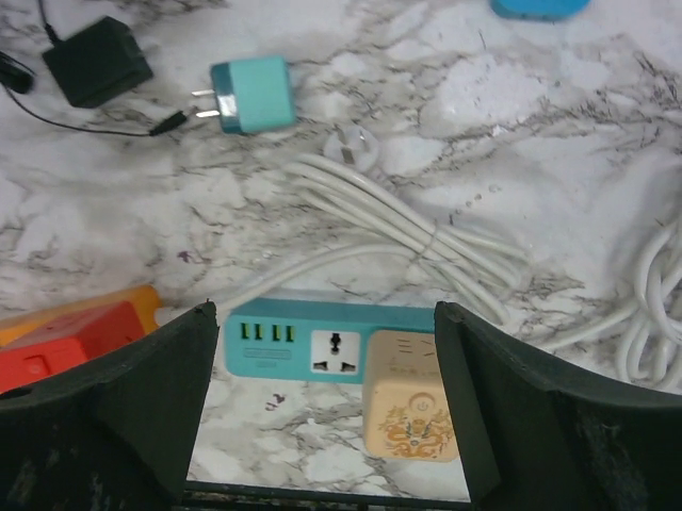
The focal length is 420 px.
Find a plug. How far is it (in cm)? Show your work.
Pixel: (252, 95)
Edge pixels: (236, 60), (249, 132)
Apparent span = √((249 - 236)² + (132 - 60)²) = 73 px
Actual span ≈ 4.1 cm
Distance = focal length × actual span / apparent span = 420 × 4.1 / 73 = 23.6 cm
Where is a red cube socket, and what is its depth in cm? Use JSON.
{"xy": [77, 338], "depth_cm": 23.1}
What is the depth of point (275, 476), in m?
0.363
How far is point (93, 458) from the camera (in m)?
0.075
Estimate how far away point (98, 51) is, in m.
0.245
